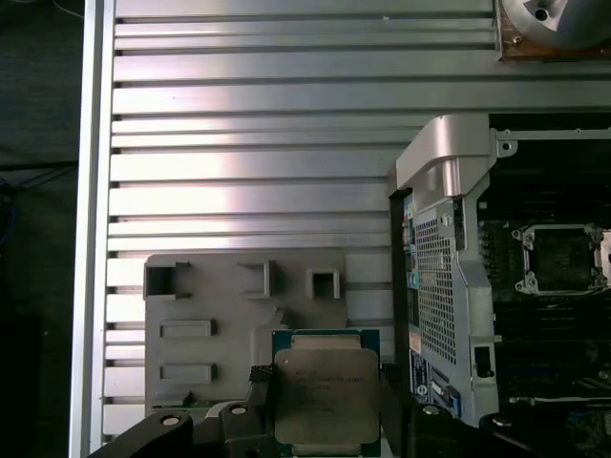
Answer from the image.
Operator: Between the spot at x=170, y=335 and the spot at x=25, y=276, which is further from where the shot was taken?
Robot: spot at x=25, y=276
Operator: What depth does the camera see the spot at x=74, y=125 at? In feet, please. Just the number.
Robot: 4.3
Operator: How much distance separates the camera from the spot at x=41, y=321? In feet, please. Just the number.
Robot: 4.1
